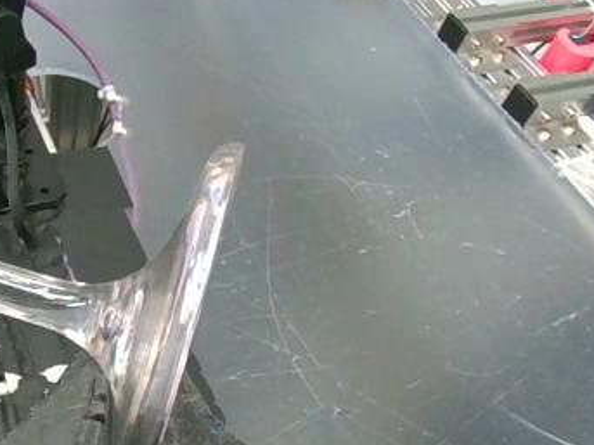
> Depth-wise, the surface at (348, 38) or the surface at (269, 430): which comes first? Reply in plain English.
The surface at (269, 430) is nearer the lens.
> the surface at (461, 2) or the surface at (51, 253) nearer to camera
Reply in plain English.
The surface at (51, 253) is closest.
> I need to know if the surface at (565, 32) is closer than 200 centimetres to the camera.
yes
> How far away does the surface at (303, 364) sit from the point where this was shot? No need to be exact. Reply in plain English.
The camera is 49 centimetres from the surface at (303, 364).
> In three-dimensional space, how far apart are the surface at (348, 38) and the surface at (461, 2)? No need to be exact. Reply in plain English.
It's about 16 centimetres.
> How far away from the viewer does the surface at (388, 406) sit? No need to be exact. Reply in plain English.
Approximately 49 centimetres.
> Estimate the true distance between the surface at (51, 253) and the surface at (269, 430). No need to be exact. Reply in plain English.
It's about 19 centimetres.
